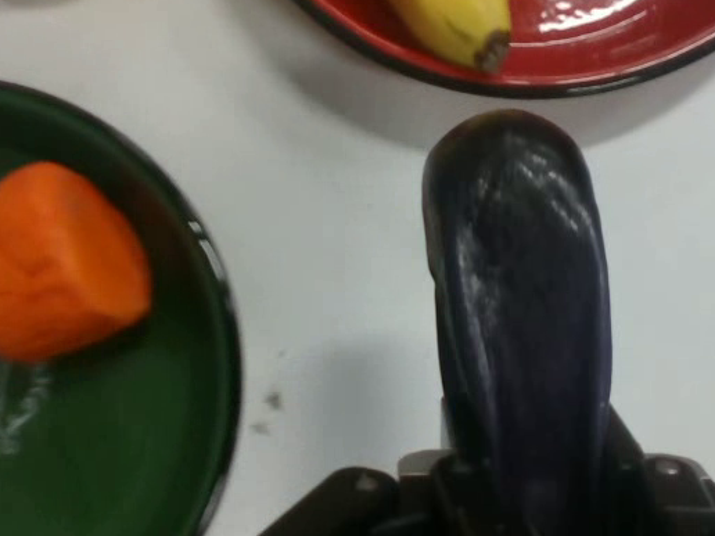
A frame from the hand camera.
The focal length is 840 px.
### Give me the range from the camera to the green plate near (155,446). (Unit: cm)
31.0 centimetres

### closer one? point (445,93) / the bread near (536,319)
not visible

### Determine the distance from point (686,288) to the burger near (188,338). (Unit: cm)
burger not found

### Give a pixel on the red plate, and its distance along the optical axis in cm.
(640,43), 31.7 centimetres

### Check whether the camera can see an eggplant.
yes

